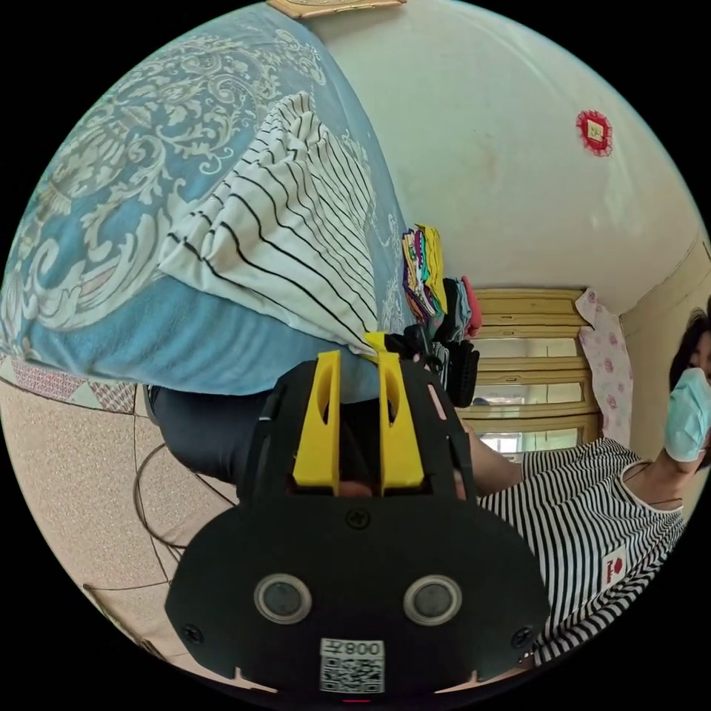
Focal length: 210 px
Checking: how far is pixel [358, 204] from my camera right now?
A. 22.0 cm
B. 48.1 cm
B

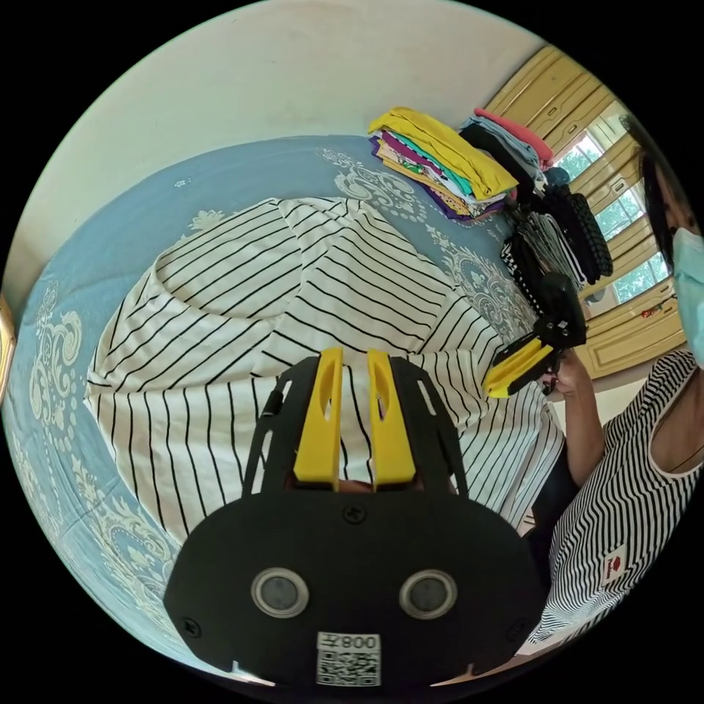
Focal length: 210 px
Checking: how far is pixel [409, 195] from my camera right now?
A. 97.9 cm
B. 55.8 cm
B

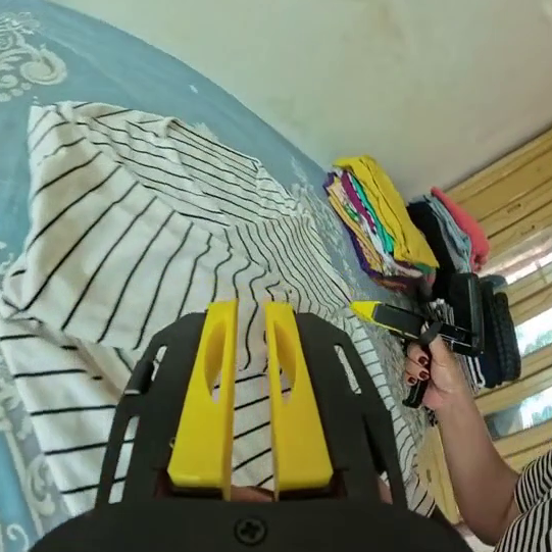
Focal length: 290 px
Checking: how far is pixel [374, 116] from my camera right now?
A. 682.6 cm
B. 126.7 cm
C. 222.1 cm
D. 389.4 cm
B

